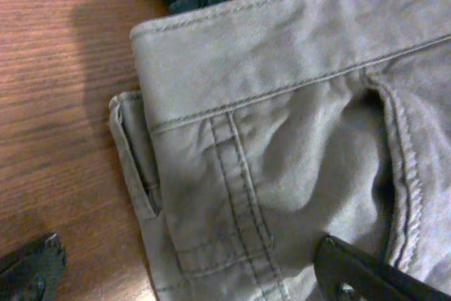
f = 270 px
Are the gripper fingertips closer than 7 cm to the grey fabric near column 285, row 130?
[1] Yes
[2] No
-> [1] Yes
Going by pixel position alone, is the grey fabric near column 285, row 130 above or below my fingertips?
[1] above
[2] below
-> [1] above
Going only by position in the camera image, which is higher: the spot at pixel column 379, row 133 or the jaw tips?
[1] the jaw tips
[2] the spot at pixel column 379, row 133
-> [2] the spot at pixel column 379, row 133
